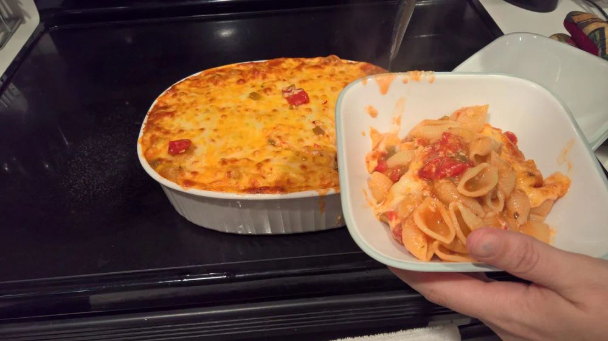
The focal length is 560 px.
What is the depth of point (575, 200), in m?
0.36
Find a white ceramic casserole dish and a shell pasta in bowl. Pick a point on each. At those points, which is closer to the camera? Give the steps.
White ceramic casserole dish: pixel (248, 205), depth ≈ 49.9 cm
Shell pasta in bowl: pixel (456, 184), depth ≈ 36.9 cm
Depths: 36.9 < 49.9
Answer: shell pasta in bowl
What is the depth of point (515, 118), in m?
0.42
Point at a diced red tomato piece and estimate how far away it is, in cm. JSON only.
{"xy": [442, 168], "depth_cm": 37.1}
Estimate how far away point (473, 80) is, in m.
0.41
